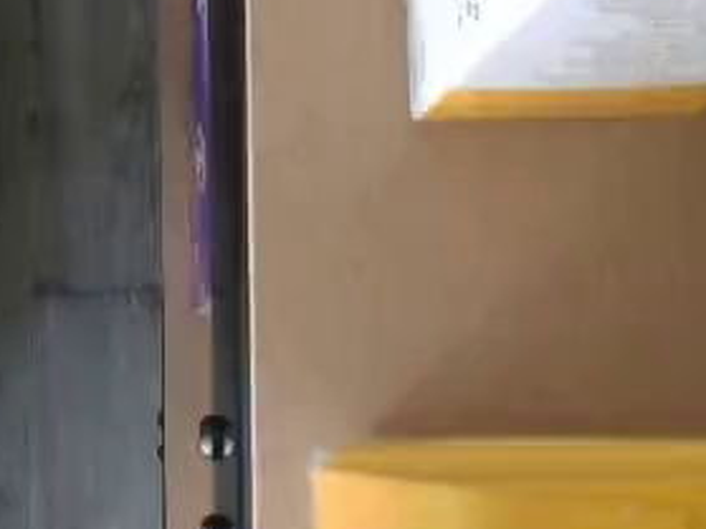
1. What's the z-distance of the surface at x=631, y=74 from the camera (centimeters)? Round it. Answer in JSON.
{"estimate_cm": 24}
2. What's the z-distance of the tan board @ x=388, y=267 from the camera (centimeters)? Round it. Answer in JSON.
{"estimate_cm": 27}
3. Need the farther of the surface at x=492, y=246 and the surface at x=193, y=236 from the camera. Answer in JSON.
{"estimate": "surface at x=193, y=236"}
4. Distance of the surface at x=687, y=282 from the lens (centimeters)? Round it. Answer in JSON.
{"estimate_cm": 28}
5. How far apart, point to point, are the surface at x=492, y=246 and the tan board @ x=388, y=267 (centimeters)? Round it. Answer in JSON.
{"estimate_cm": 2}
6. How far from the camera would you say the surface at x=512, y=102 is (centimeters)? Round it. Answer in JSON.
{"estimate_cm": 26}
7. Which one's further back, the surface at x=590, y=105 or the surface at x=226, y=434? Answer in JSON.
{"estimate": "surface at x=226, y=434"}
